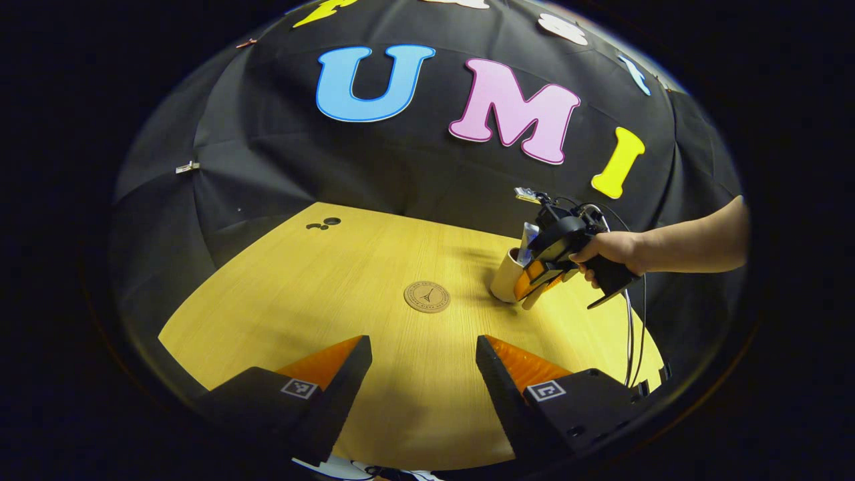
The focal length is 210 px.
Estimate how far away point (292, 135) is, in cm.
48.6
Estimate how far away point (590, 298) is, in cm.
50.2
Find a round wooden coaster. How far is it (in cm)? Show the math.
Position in the image: (425, 294)
Edges: (404, 297), (449, 297)
Size in pixels = 449 - 404 = 45 px
Actual size ≈ 9.2 cm
Depth = focal length × actual size / size in pixels = 210 × 9.2 / 45 = 42.9 cm
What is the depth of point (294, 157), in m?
0.539
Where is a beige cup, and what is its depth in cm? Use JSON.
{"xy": [509, 271], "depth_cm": 39.6}
